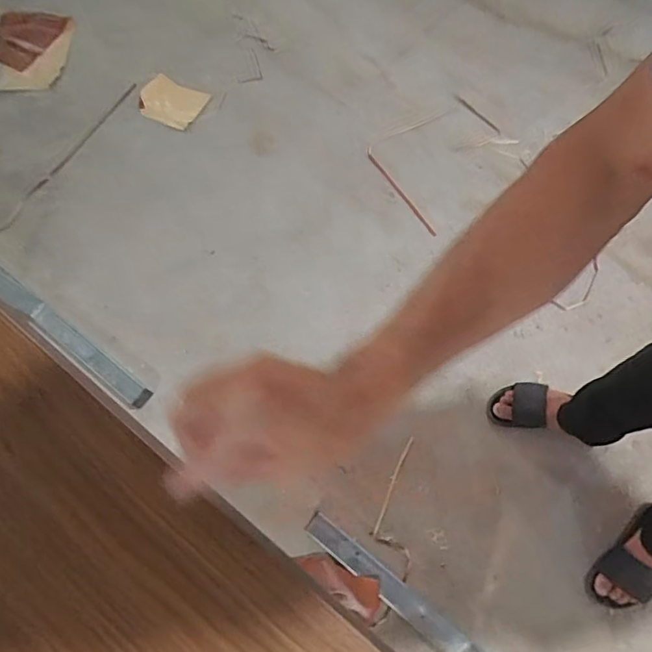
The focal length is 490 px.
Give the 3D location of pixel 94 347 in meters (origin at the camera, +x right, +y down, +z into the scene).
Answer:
(-0.581, 0.053, 1.237)

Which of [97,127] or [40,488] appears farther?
[97,127]

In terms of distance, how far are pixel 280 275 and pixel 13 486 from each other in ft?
3.526

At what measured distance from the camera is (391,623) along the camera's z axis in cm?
101.4

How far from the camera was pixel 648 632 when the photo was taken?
100.8 cm

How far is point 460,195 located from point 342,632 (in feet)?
4.506

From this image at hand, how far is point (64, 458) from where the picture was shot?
1.160 ft

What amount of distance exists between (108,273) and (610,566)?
1387mm

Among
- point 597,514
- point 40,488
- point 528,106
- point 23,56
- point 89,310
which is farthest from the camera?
point 528,106

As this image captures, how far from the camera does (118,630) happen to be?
315 mm

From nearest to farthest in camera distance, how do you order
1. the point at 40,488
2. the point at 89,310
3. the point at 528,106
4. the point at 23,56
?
the point at 40,488, the point at 89,310, the point at 23,56, the point at 528,106

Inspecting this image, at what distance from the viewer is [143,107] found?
1.463 meters

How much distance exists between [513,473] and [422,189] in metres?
0.810

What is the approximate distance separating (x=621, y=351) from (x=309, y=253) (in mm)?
847

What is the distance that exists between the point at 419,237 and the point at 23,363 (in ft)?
3.935

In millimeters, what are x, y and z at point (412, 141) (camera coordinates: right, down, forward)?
(260, -556, 1490)

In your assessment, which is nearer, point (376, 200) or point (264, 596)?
point (264, 596)

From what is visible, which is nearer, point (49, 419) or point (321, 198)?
point (49, 419)

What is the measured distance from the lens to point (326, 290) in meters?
1.389

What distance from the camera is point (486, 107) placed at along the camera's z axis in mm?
1619

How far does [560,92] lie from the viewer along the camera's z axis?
1706mm

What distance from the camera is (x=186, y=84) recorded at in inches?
59.56

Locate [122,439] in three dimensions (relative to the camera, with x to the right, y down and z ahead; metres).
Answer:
(-0.148, 0.083, 0.359)
